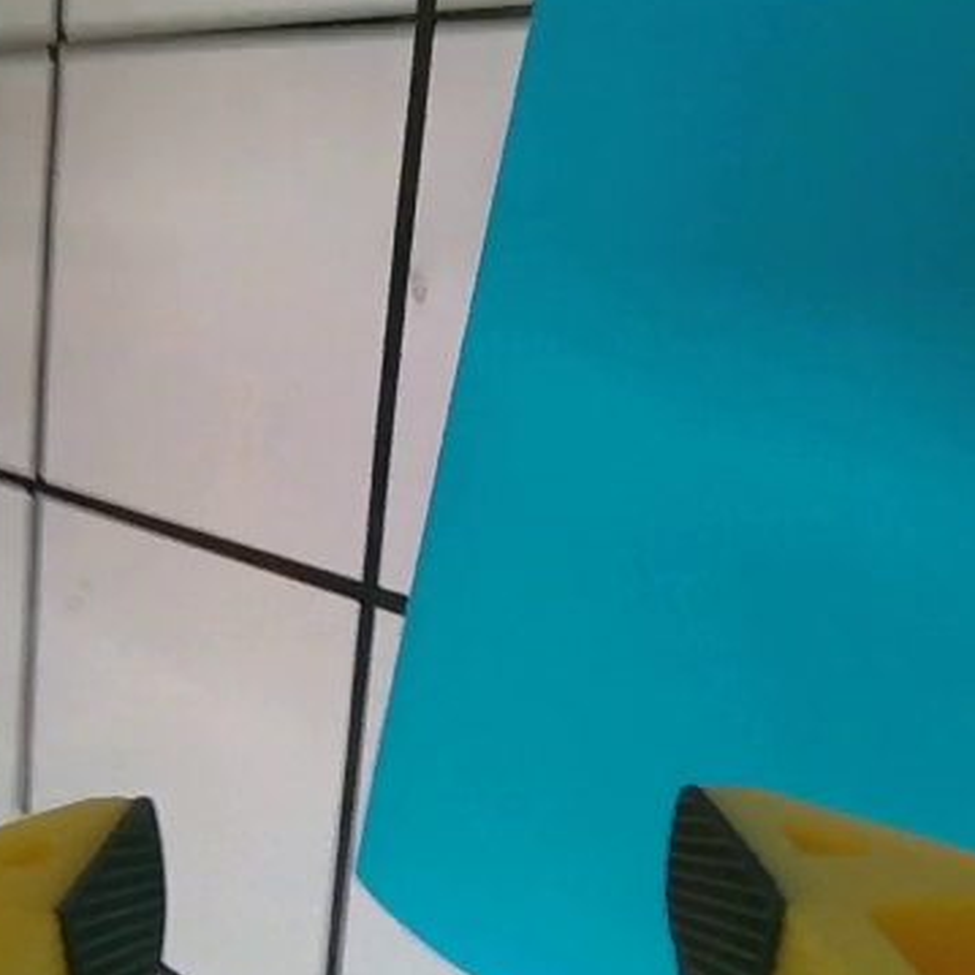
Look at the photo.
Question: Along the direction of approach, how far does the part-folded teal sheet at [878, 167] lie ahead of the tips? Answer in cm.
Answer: Close to 7.4 centimetres.

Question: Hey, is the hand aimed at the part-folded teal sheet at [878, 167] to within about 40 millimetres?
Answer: nope

